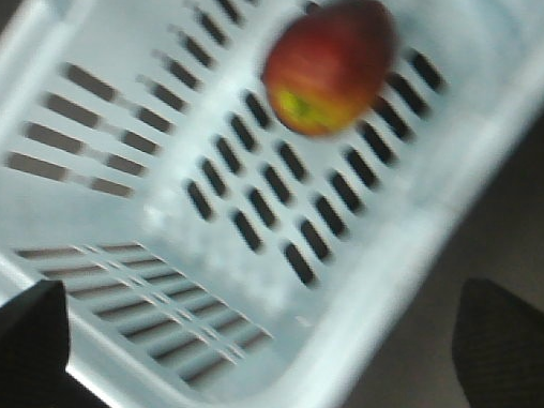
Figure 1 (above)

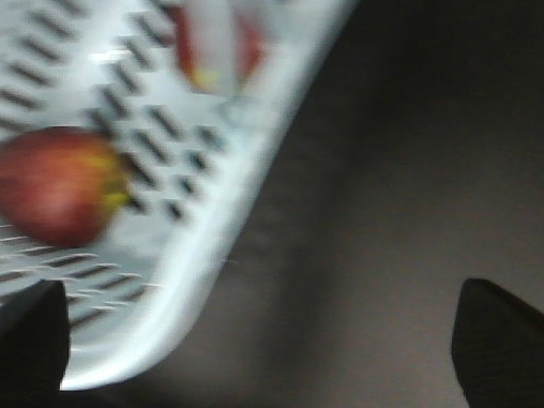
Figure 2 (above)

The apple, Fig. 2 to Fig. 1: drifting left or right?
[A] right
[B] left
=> [A]
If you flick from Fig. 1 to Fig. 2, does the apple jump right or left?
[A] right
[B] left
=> [B]
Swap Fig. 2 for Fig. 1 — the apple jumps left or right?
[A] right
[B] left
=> [A]
